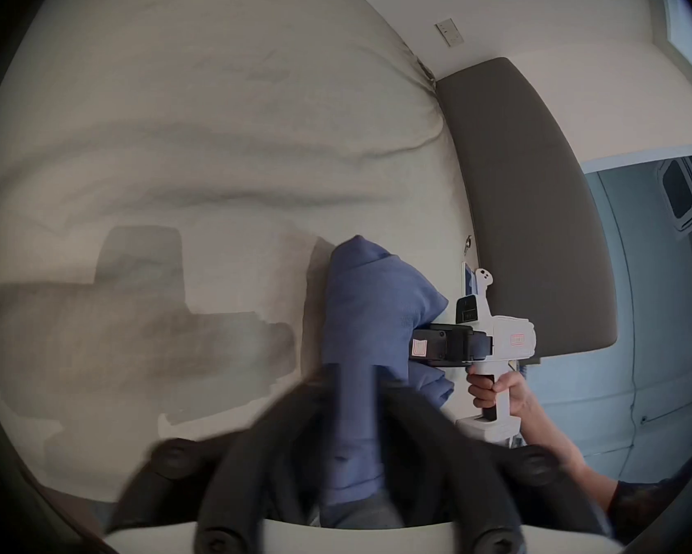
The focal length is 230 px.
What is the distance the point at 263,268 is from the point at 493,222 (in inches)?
33.22

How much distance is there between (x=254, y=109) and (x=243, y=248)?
0.395ft

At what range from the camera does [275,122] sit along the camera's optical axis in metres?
0.167

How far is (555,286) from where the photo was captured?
21.50 inches

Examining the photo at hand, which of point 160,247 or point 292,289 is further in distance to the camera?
point 292,289

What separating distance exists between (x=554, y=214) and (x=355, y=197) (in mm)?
774

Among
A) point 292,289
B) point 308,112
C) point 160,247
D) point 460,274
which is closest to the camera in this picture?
point 160,247

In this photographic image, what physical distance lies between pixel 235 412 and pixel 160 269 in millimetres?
90

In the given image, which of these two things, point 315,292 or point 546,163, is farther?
point 546,163

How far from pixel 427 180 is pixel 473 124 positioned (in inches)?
28.37

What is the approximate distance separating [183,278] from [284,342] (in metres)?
0.076

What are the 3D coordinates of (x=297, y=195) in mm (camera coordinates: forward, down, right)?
(179, -65, -40)

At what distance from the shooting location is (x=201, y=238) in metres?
0.119

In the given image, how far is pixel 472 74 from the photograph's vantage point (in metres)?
0.802

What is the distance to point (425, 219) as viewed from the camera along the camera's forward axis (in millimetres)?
394

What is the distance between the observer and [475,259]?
2.364 ft

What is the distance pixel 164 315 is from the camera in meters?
0.097

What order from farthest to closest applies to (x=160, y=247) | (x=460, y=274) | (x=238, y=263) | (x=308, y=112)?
(x=460, y=274) > (x=308, y=112) > (x=238, y=263) > (x=160, y=247)

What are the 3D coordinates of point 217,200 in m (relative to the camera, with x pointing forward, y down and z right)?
(0.129, -0.047, -0.082)

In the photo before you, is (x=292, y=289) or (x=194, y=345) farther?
(x=292, y=289)

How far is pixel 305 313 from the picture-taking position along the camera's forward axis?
0.169 metres

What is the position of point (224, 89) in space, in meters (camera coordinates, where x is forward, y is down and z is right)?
(0.129, -0.146, -0.100)

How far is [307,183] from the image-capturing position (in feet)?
0.618
